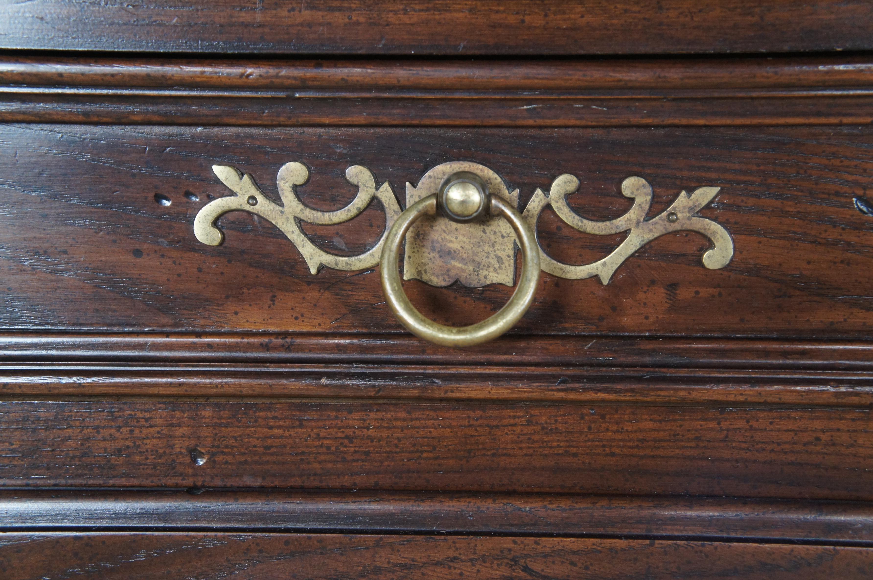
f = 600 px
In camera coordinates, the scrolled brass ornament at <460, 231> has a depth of 19 cm.
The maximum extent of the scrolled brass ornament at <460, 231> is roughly 17 cm.
